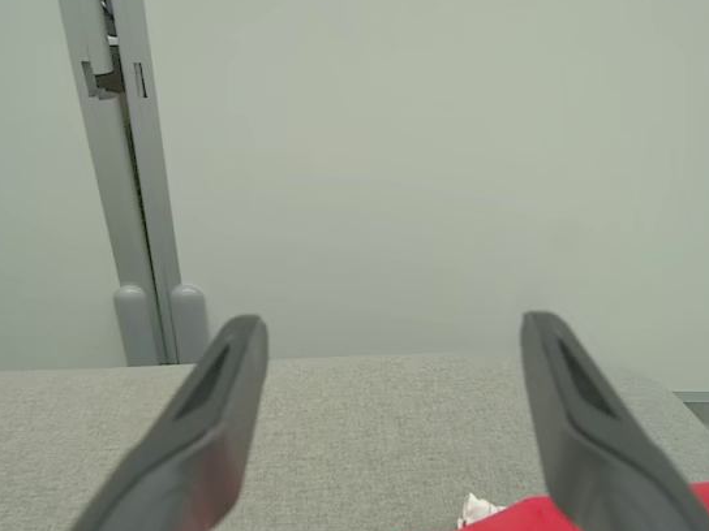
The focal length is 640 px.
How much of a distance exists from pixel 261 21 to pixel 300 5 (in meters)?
0.042

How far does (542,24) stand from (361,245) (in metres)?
0.311

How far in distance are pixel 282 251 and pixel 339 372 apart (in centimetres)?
32.9

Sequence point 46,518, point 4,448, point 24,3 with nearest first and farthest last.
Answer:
1. point 46,518
2. point 4,448
3. point 24,3

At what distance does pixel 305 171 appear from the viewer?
0.722 m

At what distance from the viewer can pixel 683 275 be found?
806mm

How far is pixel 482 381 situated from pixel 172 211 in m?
0.438

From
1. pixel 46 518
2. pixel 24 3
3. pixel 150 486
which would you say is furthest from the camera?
pixel 24 3

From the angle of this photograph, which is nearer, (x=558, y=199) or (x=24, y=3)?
(x=24, y=3)

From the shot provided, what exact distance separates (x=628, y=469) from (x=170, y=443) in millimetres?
59

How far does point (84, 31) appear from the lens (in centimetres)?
63.8

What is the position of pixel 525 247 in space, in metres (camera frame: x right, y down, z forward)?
(0.209, -0.021, 0.780)

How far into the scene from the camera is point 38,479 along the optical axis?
36.1cm

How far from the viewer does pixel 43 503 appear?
1.132 ft

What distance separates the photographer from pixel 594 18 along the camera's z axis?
0.649 m

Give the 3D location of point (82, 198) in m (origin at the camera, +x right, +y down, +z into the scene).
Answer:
(-0.302, -0.074, 0.721)

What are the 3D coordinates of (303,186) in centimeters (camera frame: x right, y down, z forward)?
(-5.8, -8.8, 73.2)

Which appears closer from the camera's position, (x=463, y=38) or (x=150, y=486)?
(x=150, y=486)

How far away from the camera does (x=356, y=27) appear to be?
648 mm

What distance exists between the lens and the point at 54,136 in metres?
0.685

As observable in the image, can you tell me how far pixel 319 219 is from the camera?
751mm

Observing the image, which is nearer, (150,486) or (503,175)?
(150,486)

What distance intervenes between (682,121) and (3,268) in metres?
0.794
